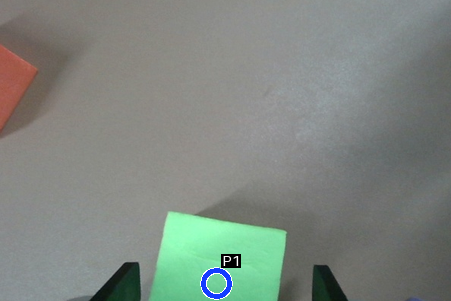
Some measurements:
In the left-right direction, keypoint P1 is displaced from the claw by 0.3cm left.
